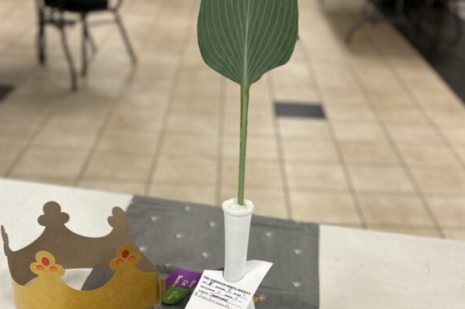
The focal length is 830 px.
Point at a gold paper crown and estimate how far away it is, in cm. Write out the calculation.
Position in the image: (80, 254)
Edge pixels: (9, 267), (159, 279)
Size in the image = √((159 − 9)² + (279 − 267)²) = 150 px
True size ≈ 20.3 cm
Distance from the camera = focal length × true size / size in the image = 830 × 20.3 / 150 = 112.3 cm
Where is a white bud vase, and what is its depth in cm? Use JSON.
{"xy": [238, 258], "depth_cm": 99.0}
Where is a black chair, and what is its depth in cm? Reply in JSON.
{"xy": [88, 1], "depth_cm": 348.7}
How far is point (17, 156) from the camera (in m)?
2.834
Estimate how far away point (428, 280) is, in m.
1.265
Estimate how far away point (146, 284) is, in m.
1.129
